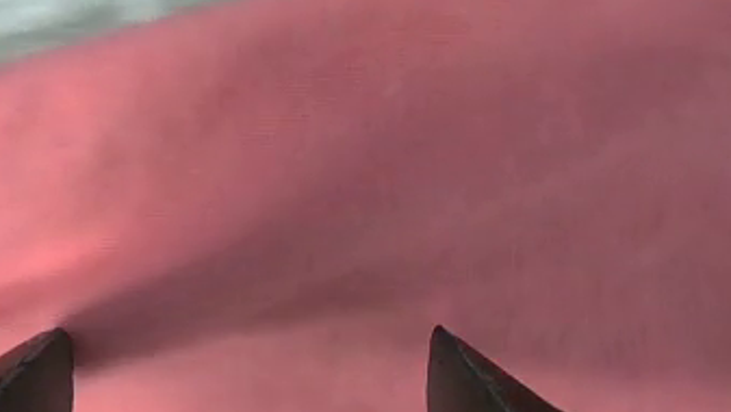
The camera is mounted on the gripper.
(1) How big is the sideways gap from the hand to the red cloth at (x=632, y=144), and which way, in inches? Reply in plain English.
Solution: Something like 2.5 in to the right.
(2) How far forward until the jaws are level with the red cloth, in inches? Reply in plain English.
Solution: About 0.9 in, forward only.
